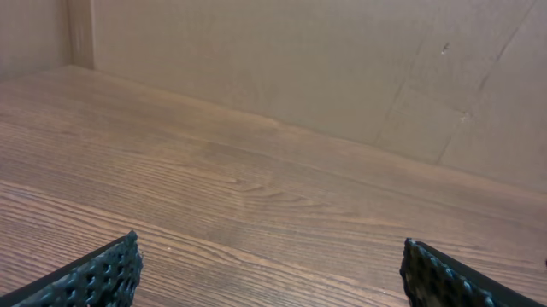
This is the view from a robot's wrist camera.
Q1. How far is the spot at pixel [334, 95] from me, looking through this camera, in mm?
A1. 590 mm

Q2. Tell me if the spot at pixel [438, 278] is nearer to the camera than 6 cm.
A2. no

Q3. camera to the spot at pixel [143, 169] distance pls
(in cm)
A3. 38.3 cm

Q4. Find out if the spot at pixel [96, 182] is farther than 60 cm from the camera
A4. no

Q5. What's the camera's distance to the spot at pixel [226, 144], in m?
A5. 0.489 m

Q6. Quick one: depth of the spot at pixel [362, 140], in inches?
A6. 24.6 in

